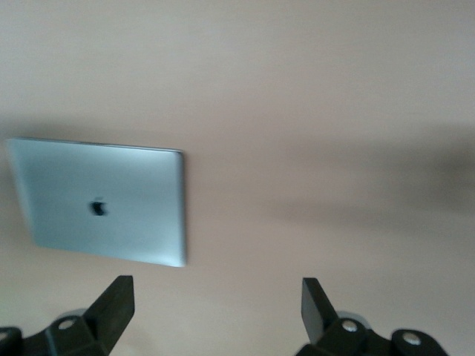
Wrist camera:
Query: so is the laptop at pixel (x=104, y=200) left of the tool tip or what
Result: yes
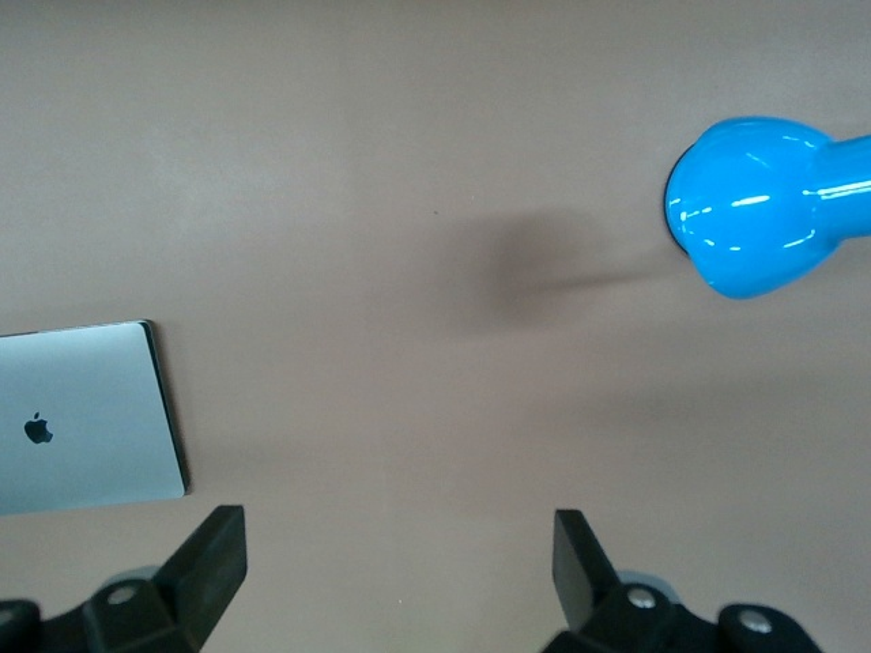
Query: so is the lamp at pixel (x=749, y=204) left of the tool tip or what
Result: no
